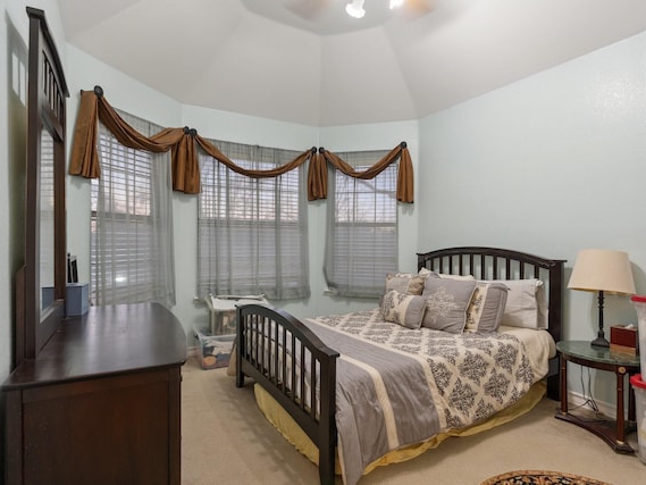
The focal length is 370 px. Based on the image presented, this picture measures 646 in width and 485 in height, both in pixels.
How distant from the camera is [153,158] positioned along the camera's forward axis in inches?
141

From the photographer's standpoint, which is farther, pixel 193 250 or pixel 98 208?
pixel 193 250

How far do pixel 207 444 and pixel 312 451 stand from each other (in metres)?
0.69

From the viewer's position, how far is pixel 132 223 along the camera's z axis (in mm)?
3398

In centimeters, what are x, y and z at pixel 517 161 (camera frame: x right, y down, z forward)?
(173, -72, 326)

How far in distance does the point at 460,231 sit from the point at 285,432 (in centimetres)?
255

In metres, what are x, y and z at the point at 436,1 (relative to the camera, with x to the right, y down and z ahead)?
(0.92, -1.95, 2.98)

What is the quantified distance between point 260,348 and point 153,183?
1.99 meters

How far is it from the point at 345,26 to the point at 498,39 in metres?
1.38

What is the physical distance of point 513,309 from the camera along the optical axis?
2932 millimetres

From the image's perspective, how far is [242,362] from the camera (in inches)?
118

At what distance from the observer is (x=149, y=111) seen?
11.7ft

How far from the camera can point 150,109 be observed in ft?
11.7

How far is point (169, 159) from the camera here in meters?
3.69

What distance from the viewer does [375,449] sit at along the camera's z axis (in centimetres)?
184

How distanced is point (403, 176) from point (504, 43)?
5.17 feet

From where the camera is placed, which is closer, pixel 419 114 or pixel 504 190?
pixel 504 190

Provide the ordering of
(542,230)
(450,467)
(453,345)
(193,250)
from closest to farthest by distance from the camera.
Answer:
(450,467)
(453,345)
(542,230)
(193,250)

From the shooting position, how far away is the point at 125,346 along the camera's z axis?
1.39m

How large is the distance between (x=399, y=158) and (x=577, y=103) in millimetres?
1800

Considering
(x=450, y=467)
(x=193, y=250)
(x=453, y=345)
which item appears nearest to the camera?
(x=450, y=467)

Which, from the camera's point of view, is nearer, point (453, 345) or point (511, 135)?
point (453, 345)

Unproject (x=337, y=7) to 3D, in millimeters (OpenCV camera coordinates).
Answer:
(131, -2041, 3209)
